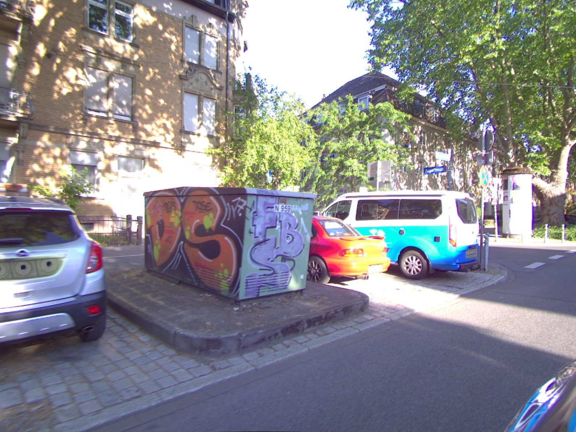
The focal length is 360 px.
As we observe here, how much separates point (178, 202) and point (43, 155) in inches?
446

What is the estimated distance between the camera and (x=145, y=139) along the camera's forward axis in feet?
53.9

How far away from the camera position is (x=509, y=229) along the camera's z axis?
22.7 metres

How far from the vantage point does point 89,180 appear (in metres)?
15.5

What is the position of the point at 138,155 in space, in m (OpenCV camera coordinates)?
(-7.11, -2.75, 16.42)

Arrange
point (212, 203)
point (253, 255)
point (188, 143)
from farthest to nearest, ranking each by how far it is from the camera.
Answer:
point (188, 143)
point (212, 203)
point (253, 255)

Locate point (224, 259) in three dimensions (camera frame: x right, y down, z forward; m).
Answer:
(-0.91, 0.59, 5.03)

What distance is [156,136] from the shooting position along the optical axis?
1707cm

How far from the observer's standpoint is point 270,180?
16.8 m

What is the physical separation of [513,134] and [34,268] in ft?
88.0

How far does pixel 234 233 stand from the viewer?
4.87m

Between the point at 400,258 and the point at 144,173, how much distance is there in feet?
41.4

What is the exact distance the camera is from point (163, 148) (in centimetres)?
1729

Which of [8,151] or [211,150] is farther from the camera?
[211,150]

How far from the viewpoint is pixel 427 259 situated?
8.52 m

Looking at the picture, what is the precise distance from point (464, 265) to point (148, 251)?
6.91 m

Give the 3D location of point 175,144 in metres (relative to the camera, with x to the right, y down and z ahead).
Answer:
(-5.69, -3.47, 17.55)

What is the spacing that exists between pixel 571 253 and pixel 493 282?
311 inches

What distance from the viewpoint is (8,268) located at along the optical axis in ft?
10.3

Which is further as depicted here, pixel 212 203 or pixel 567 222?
pixel 567 222

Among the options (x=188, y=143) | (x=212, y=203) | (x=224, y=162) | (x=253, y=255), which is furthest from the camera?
(x=224, y=162)

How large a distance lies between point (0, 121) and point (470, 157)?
46.1 meters

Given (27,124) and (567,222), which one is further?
(567,222)
